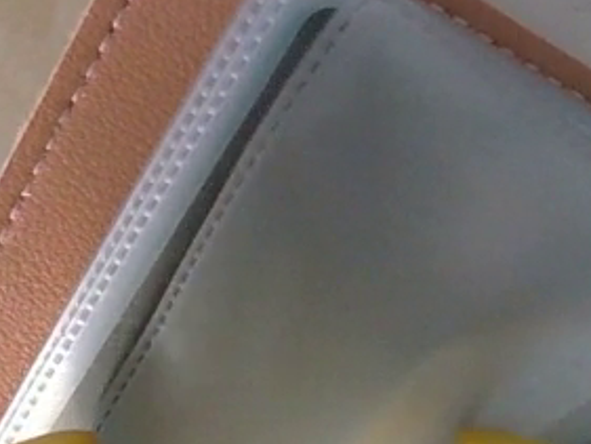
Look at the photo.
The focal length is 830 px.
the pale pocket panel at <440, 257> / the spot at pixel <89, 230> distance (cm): 3.9
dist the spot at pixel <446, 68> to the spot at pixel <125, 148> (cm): 3.6
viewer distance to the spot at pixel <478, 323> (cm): 8.5
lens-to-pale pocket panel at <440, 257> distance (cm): 8.3
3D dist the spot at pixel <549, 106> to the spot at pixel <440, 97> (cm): 1.1
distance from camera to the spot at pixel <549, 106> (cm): 8.0
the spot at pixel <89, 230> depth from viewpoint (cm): 9.2
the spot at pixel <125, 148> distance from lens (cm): 9.0
